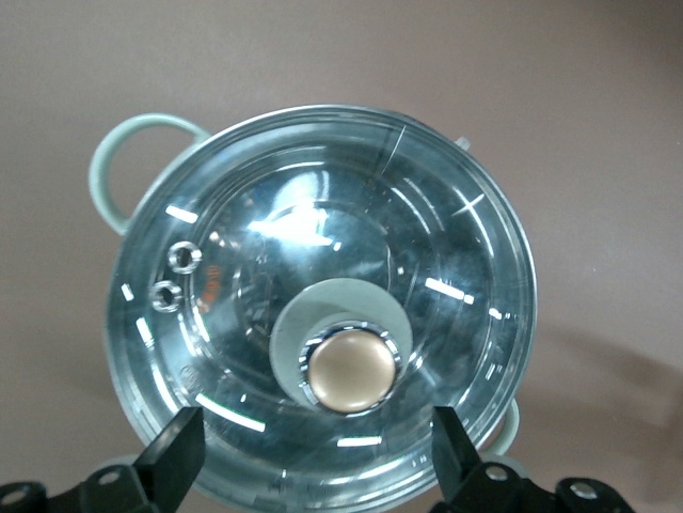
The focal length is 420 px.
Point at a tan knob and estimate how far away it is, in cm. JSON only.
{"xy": [350, 372], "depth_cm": 17.2}
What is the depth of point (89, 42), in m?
0.306
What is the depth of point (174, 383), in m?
0.233
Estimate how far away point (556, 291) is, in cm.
40.5
